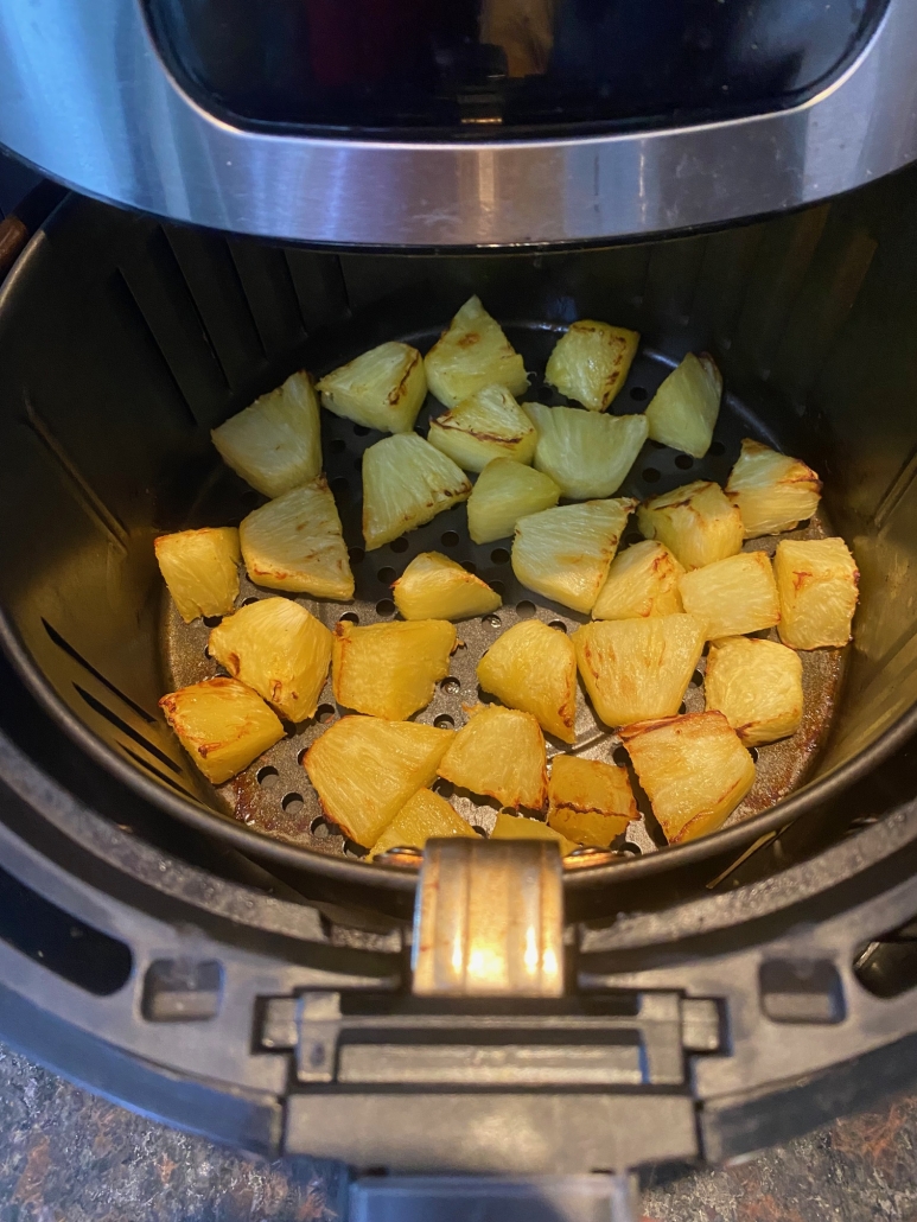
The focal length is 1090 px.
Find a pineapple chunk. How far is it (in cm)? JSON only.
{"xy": [371, 770], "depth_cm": 28.8}
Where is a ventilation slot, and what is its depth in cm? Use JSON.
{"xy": [95, 673], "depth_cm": 28.1}
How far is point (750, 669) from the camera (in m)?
0.302
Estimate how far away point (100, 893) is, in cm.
20.0
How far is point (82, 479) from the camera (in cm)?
29.0
